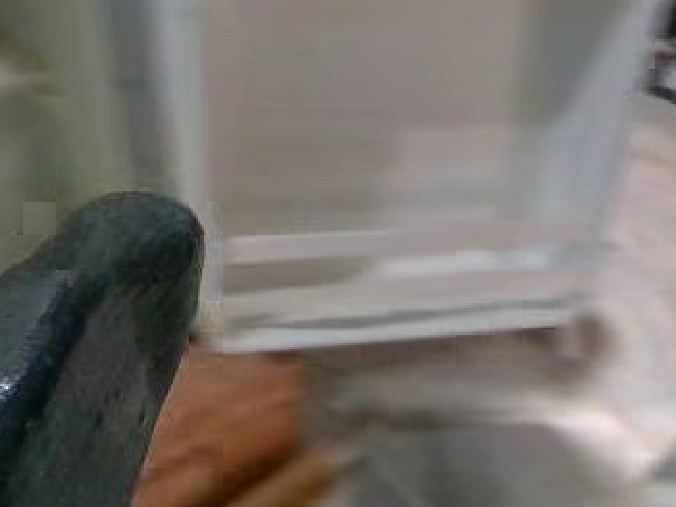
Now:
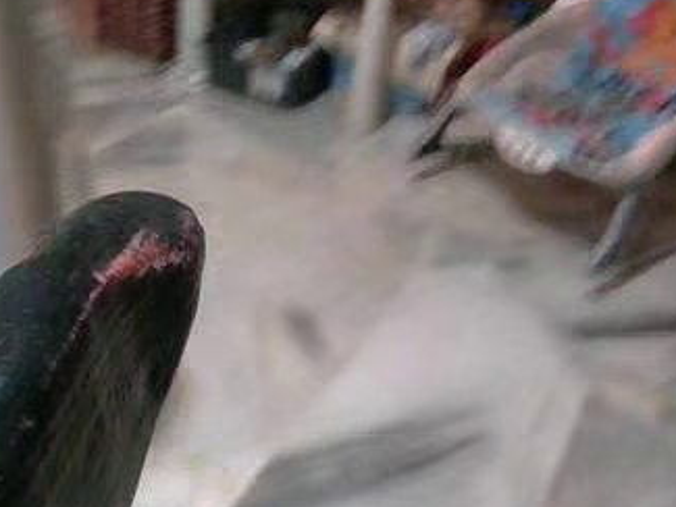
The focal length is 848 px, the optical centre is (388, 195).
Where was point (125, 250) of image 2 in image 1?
on the gripper
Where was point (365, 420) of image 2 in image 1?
out of view
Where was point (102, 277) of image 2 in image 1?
on the gripper
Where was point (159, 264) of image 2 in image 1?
on the gripper
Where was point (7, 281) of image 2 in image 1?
on the gripper
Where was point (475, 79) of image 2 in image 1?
out of view
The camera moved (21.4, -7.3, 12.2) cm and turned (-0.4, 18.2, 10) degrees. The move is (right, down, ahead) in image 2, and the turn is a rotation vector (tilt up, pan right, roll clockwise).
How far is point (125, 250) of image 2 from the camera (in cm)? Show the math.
Match in image 1: it moves with the camera, so can't triangulate
Estimated depth ~ 8.4 cm
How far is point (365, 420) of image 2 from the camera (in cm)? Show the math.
Match in image 1: out of view, so can't triangulate
Estimated depth ~ 105.9 cm
